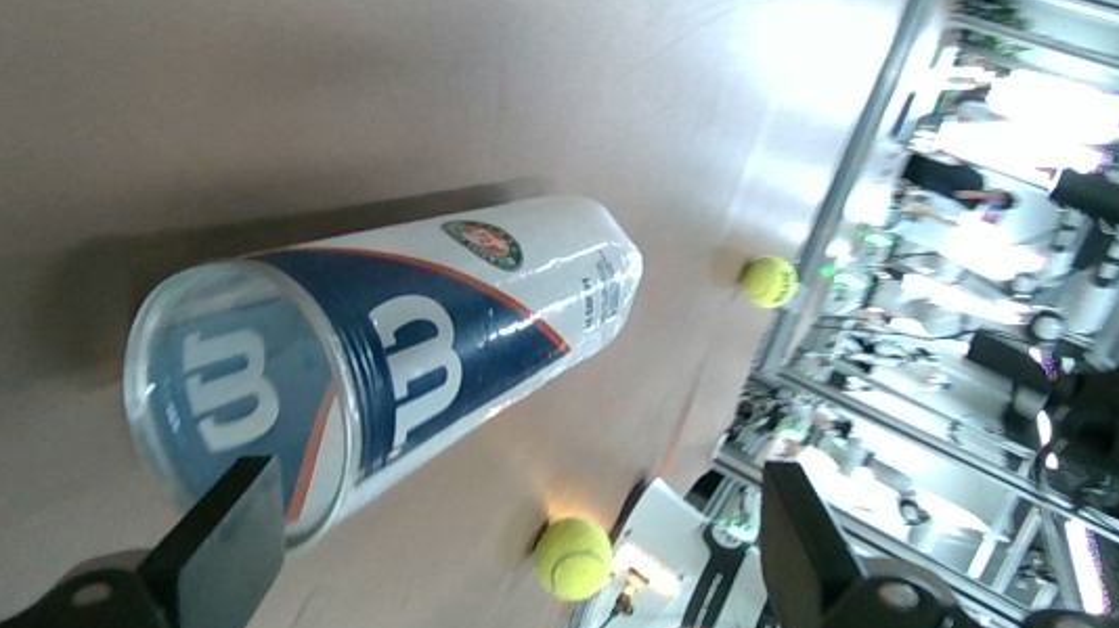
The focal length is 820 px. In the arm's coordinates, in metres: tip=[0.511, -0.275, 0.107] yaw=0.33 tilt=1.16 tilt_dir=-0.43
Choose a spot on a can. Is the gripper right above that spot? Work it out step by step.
Can: at (401, 367)
Spot straight below the gripper: (288, 370)
Offset right in the picture ≈ 0.020 m
Offset up in the picture ≈ -0.014 m
Picture right, in the arm's axes = (cos(yaw), sin(yaw)) = (cos(0.33), sin(0.33)) = (0.946, 0.324)
Picture up, in the arm's axes = (-sin(yaw), cos(yaw)) = (-0.324, 0.946)
Move = offset right × picture right + offset up × picture up = 0.020 × (0.946, 0.324) + (-0.014) × (-0.324, 0.946) = (0.023, -0.007) m
New position = tip + move = (0.511, -0.275) + (0.023, -0.007) = (0.534, -0.282) m
Distance to move = √(0.023² + (-0.007)²) = 0.024 m
Lined up (within 0.02 m)? 0.024 ≥ 0.02, so no
